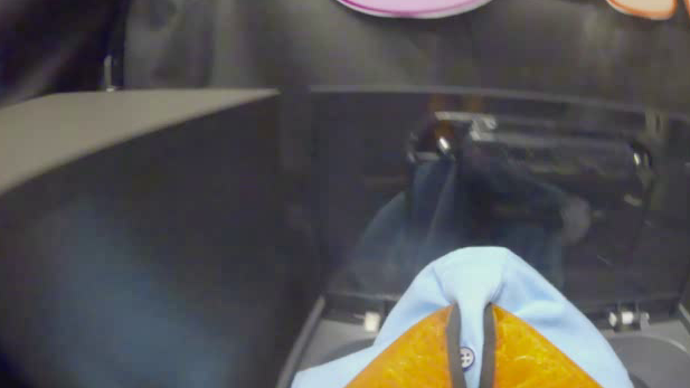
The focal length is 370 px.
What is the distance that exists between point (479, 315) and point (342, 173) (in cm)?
18.4

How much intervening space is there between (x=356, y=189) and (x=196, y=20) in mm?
408

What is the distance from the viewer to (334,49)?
1.435 feet

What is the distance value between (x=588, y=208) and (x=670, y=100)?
293 mm

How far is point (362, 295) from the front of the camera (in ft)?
1.071

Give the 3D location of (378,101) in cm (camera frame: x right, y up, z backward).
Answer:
(2.1, 7.4, -24.8)

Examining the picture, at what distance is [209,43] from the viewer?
0.476 m

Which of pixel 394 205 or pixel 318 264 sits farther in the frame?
pixel 318 264

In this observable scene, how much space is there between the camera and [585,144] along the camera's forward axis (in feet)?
0.693

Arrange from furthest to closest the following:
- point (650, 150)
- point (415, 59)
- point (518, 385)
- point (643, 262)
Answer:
point (415, 59)
point (643, 262)
point (650, 150)
point (518, 385)

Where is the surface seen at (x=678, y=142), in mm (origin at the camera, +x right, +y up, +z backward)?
(242, 41, -185)

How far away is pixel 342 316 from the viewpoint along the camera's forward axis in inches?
13.03

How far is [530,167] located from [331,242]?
0.581 ft

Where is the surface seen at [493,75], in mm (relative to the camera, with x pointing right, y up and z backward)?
(172, 164, -390)

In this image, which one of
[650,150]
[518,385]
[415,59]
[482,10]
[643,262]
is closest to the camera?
[518,385]

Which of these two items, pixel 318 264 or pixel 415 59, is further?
pixel 415 59

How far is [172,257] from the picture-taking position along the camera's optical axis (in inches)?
7.77

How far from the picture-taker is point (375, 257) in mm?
308

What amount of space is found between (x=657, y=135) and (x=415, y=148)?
18.3 cm

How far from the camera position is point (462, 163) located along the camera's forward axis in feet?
0.808

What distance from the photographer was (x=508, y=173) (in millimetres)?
238

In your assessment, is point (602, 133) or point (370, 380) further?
point (602, 133)

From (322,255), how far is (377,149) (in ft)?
0.406
